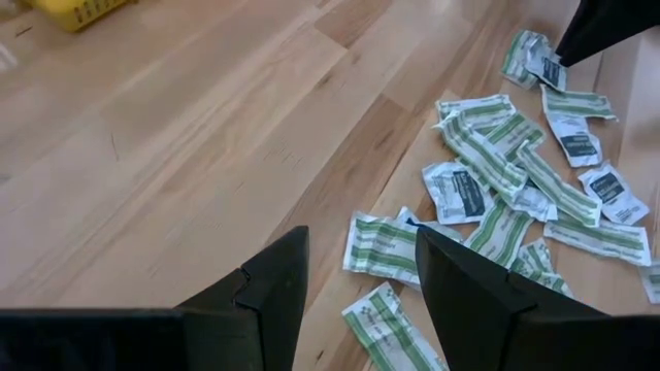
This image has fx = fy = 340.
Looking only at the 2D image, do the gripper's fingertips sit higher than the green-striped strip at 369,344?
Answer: yes
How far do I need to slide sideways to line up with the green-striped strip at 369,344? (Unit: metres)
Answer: right 0.011 meters
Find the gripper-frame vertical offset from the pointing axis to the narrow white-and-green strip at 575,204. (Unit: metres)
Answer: down 0.052 meters
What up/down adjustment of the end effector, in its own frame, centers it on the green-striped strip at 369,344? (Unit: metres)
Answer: down 0.096 meters
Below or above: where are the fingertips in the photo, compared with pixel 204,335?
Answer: above
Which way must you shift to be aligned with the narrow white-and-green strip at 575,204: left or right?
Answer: right
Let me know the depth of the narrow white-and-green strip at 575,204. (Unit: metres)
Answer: 0.276 meters
